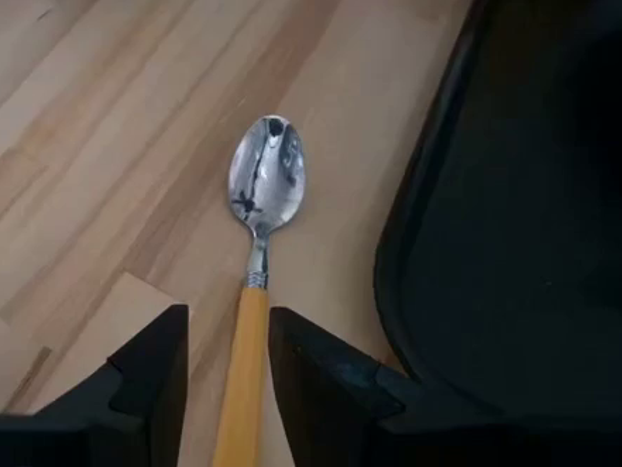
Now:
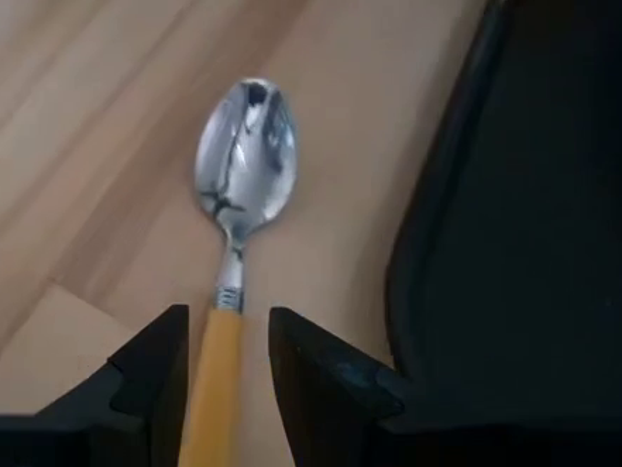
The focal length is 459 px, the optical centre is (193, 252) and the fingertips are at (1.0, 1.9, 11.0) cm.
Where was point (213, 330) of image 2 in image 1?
[245, 304]
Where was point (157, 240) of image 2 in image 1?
[201, 237]
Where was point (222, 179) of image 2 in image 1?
[249, 191]
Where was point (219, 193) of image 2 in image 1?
[247, 202]
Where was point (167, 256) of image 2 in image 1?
[208, 249]
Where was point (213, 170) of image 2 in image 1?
[242, 184]
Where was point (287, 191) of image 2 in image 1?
[299, 200]
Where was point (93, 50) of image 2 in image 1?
[147, 90]
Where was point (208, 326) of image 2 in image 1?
[241, 302]
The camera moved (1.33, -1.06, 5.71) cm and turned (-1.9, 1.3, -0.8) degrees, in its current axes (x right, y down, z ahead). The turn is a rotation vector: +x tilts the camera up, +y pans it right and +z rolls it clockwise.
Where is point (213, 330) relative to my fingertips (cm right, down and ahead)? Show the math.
Match in image 1: (245, 304)
Lens distortion: small
With the camera's turn undone = (245, 304) rotated by (1.9, -1.3, 0.8) degrees = (234, 289)
Shift in y = 289 − 330 = -41 px
Pixels from centre = 289 − 252 = 37 px
Depth = (focal length × move down − pixels from centre × move ahead) ÷ shift = (459 × (-1.06) − 37 × 5.71) ÷ (-41) = (-486.54 − 211.27) ÷ (-41) = -697.81 ÷ (-41) = 17.0 cm
Right of the camera = (x − centre x) × depth ÷ focal length = (213 − 193) × 17.0 ÷ 459 = 0.7 cm
Down from the camera = (y − centre y) × depth ÷ focal length = (330 − 252) × 17.0 ÷ 459 = 2.9 cm
Offset = (right, down, depth) − fingertips = (0.7, 2.9, 17.0) − (1.0, 1.9, 11.0) = (-0.3, 1.0, 6.0) cm
Between the fingers? no
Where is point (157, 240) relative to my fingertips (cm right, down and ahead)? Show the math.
Match in image 1: (201, 237)
Lens distortion: small
With the camera's turn undone = (201, 237) rotated by (1.9, -1.3, 0.8) degrees = (191, 222)
Shift in x = 191 − 157 = 34 px
Pixels from centre = 191 − 193 = -2 px
Depth = (focal length × move right − pixels from centre × move ahead) ÷ shift = (459 × 1.33 − (-2) × 5.71) ÷ 34 = (610.47 − (-11.42)) ÷ 34 = 621.89 ÷ 34 = 18.3 cm
Right of the camera = (x − centre x) × depth ÷ focal length = (157 − 193) × 18.3 ÷ 459 = -1.4 cm
Down from the camera = (y − centre y) × depth ÷ focal length = (240 − 252) × 18.3 ÷ 459 = -0.5 cm
Offset = (right, down, depth) − fingertips = (-1.4, -0.5, 18.3) − (1.0, 1.9, 11.0) = (-2.4, -2.4, 7.3) cm
Between the fingers? no
